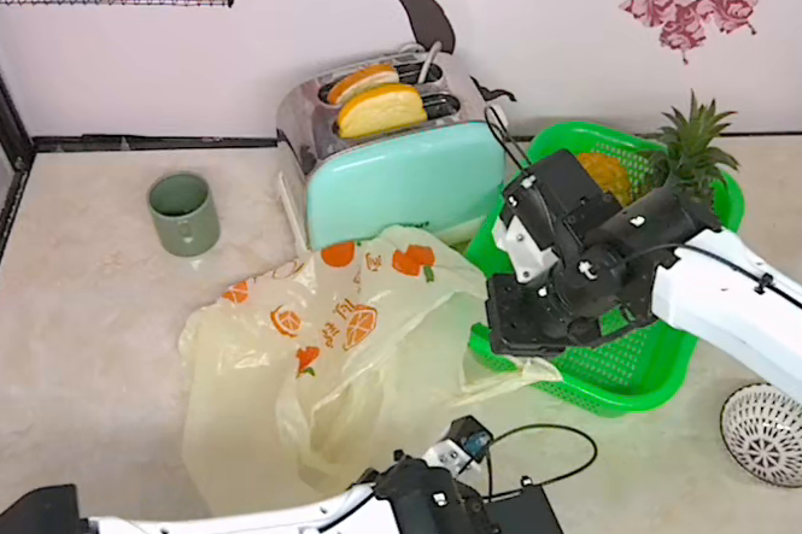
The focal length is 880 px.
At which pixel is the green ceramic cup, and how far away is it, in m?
(181, 205), 1.080 m
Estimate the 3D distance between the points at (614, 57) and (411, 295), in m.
0.485
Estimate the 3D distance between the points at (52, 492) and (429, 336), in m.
0.473
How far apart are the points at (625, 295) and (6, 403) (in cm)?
71.6
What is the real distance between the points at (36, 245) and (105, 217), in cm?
9.2
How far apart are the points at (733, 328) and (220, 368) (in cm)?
59.7
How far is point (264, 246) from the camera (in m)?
1.121
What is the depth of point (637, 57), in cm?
117.5
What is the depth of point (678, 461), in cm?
93.3
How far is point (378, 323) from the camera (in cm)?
90.5
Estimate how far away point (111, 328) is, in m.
1.044
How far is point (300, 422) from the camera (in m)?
0.851
